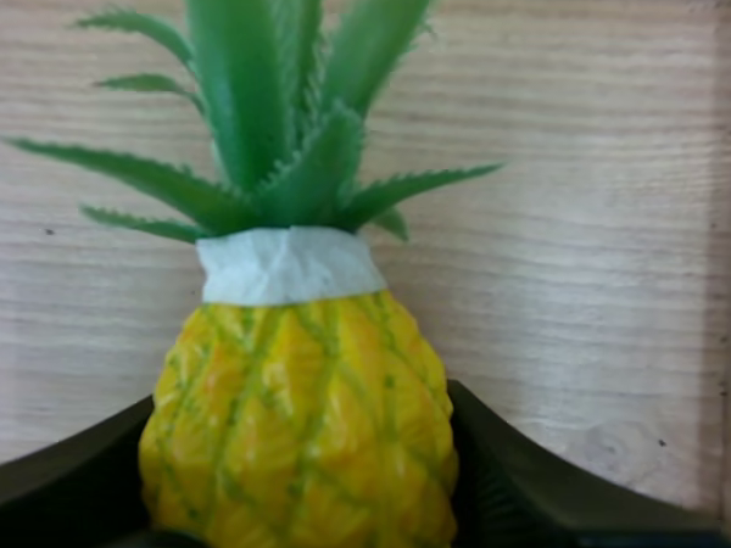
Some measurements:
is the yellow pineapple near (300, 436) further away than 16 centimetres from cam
No
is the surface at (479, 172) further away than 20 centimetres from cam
No
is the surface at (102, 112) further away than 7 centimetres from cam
Yes
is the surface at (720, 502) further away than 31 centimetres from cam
No
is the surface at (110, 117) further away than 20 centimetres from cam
No
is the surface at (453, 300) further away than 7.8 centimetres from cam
Yes
